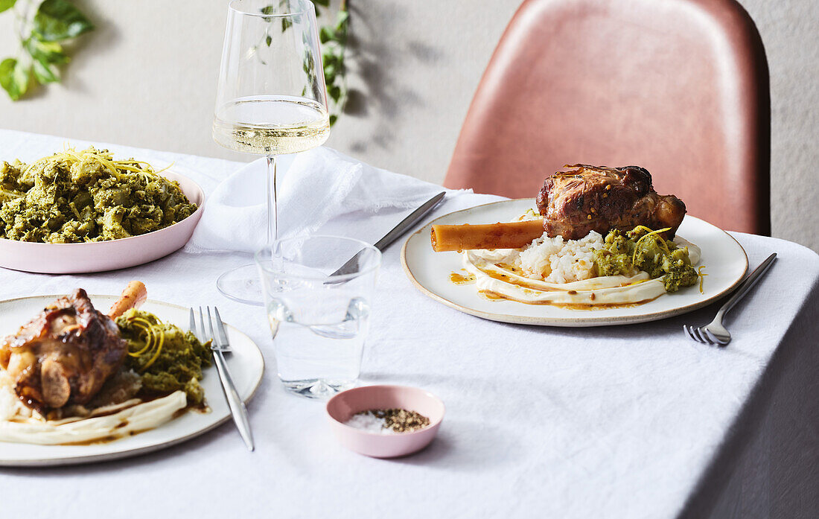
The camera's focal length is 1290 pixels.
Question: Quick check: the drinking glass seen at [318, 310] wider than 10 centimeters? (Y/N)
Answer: N

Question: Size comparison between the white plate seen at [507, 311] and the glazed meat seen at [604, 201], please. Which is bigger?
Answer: the white plate

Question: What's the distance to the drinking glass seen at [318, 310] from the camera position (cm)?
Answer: roughly 83.4 centimeters

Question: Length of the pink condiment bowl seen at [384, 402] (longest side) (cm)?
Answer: roughly 7.2 centimeters

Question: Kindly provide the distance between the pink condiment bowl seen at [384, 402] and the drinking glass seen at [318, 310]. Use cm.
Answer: roughly 7.4 centimeters

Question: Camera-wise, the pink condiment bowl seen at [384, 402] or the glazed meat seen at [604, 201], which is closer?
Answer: the pink condiment bowl

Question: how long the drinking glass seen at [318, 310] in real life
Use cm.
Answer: roughly 10.6 centimeters

